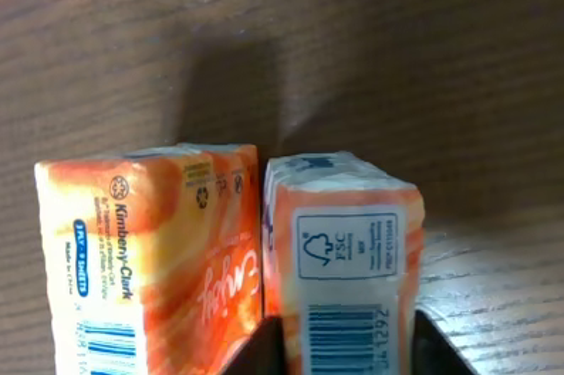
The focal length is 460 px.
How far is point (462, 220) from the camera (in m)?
0.125
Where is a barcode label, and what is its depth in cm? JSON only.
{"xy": [348, 330], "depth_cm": 7.4}
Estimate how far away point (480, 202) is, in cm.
12.4
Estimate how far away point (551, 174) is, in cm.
12.0
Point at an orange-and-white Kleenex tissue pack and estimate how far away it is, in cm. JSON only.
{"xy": [149, 210], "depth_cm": 8.1}
